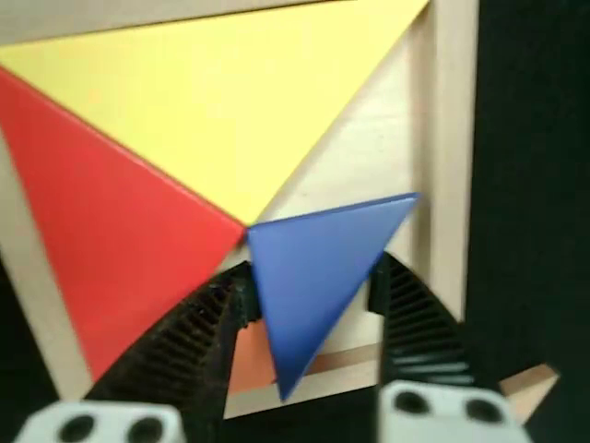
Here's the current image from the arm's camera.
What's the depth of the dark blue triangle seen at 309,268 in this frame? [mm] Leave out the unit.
120
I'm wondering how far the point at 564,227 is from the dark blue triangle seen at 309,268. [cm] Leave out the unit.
8.7
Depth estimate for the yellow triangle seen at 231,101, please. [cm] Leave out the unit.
10.6
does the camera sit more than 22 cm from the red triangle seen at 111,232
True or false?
false
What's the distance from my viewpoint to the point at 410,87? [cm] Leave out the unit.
11.2
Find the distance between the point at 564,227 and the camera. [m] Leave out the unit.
0.138
